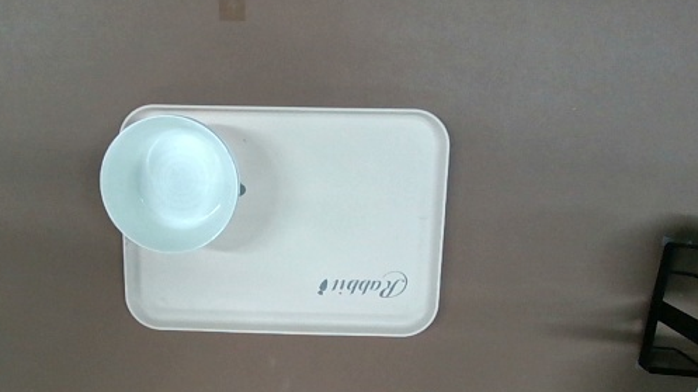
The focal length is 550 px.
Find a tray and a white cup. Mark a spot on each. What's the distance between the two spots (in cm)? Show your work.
Tray: pixel (339, 211), depth ≈ 52.2 cm
White cup: pixel (167, 184), depth ≈ 50.5 cm
Offset across the image ≈ 16.2 cm
Depth offset = 52.2 − 50.5 = 1.7 cm
Total distance = √(offset across the image² + depth offset²) = √(16.2² + 1.7²) = 16.3 cm
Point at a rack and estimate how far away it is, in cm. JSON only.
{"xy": [681, 323], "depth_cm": 49.4}
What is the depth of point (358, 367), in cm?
55.1
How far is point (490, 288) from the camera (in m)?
0.532
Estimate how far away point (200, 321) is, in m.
0.546
